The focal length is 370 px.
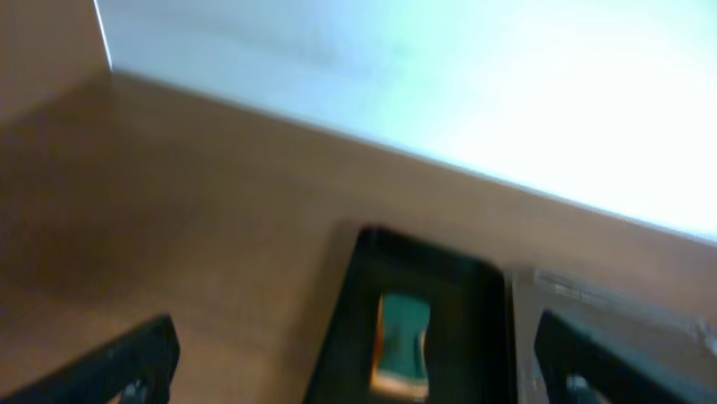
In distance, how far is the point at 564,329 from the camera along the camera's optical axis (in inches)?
3.30

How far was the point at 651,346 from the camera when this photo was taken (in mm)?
470

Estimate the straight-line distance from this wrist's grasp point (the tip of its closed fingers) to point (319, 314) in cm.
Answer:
32.8

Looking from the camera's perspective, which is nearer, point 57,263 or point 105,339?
point 105,339

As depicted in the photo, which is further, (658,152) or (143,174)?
(658,152)

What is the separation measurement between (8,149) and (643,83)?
0.886m

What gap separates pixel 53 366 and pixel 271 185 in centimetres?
30.9

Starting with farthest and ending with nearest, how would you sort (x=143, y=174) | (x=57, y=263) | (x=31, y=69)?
(x=31, y=69) → (x=143, y=174) → (x=57, y=263)

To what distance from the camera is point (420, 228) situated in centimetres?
53.8

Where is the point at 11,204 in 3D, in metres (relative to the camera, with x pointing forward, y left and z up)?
(0.425, 0.412, -0.003)

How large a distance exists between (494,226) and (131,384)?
560 millimetres

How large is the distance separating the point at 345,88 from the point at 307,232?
0.277 meters

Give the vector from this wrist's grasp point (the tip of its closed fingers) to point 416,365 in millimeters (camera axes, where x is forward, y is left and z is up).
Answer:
(267, -56, -129)

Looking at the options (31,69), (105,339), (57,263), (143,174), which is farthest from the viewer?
(31,69)

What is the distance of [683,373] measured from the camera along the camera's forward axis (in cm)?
45.1

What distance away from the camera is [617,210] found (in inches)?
26.17

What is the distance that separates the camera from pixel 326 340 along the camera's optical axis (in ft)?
1.254

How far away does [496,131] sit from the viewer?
0.616 meters

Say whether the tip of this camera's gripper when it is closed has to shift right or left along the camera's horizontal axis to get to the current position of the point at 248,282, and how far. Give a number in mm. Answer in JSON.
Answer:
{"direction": "left", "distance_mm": 128}

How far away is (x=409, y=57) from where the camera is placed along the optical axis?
1.864 ft

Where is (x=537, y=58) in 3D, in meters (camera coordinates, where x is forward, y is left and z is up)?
(0.529, -0.258, 0.210)

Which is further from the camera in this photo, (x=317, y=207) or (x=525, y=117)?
(x=525, y=117)

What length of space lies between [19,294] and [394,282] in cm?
39.3

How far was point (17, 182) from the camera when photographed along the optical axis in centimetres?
44.9

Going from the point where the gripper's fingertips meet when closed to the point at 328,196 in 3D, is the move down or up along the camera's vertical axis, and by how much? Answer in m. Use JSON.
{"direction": "up", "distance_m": 0.042}

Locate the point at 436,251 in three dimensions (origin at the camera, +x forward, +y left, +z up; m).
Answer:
(0.469, -0.097, -0.064)
